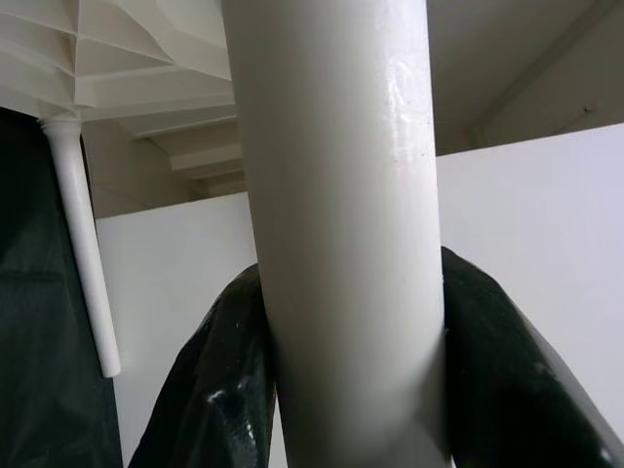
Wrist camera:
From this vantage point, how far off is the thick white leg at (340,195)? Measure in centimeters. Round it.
6 centimeters.
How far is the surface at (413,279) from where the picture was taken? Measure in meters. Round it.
0.06 meters.
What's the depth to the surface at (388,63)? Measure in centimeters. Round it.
6 centimeters.
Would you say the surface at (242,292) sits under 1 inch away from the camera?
No.
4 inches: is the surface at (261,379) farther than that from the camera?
No.
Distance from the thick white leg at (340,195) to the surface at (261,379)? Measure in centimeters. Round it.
3 centimeters.
